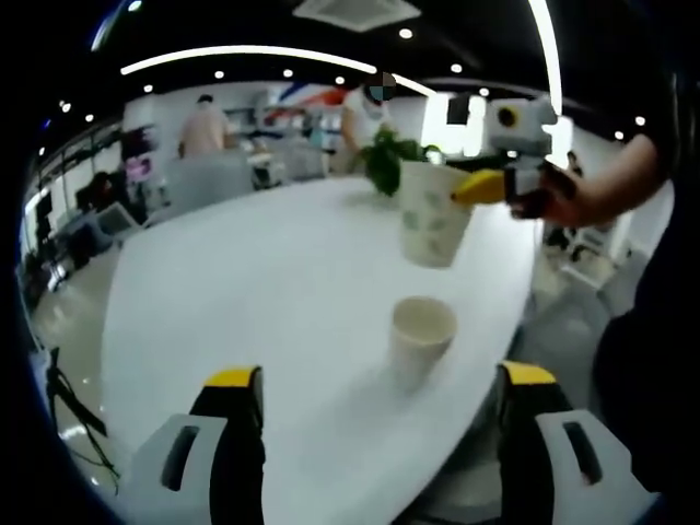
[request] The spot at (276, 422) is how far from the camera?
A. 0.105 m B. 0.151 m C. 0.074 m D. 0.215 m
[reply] D
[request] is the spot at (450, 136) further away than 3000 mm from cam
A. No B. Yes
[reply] B
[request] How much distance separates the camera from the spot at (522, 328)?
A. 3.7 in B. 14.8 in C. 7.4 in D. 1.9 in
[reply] B
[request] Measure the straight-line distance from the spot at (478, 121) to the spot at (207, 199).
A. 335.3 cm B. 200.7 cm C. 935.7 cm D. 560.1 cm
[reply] D
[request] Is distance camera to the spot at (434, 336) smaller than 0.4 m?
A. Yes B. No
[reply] A
